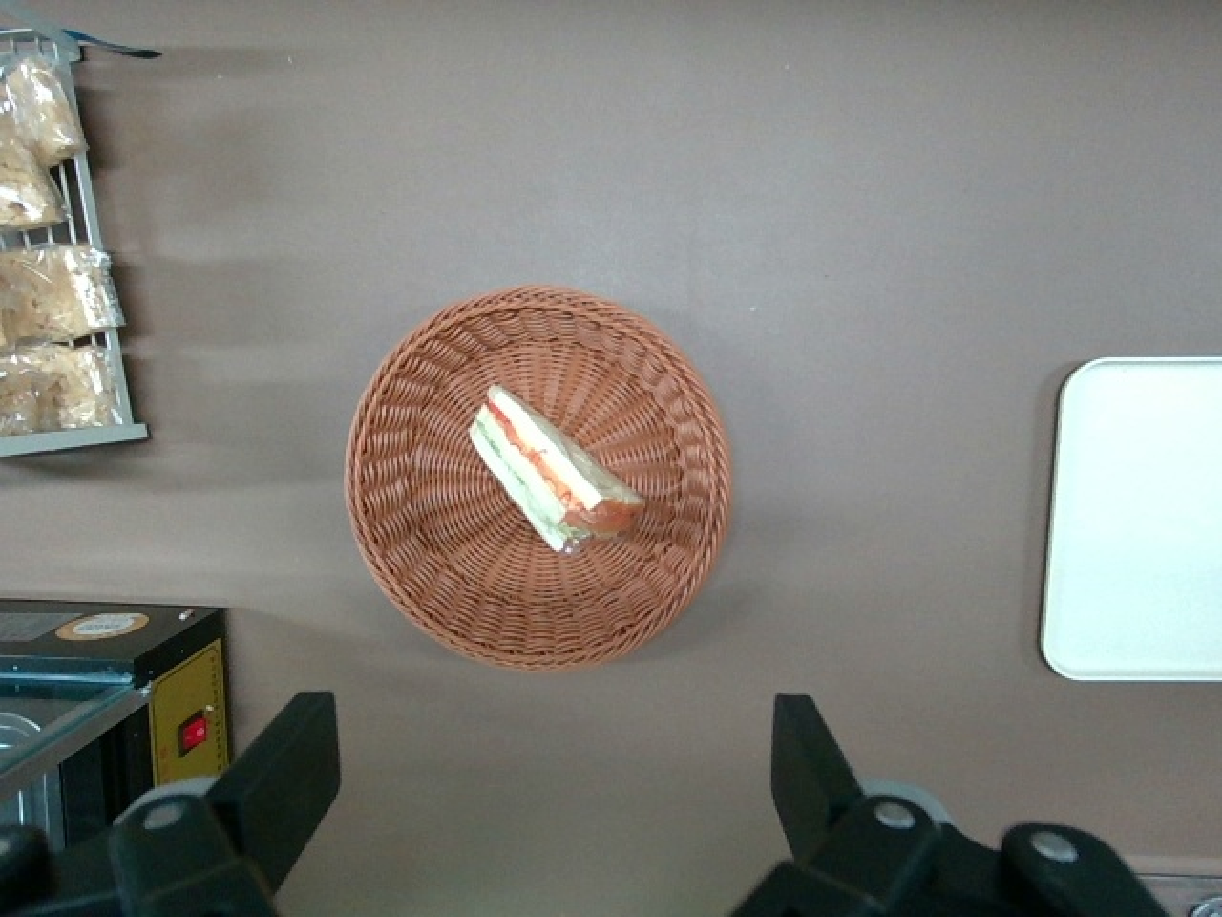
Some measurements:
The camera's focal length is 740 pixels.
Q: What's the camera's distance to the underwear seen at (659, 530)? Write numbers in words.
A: not found
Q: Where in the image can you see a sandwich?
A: (554, 474)
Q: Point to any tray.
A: (1146, 516)
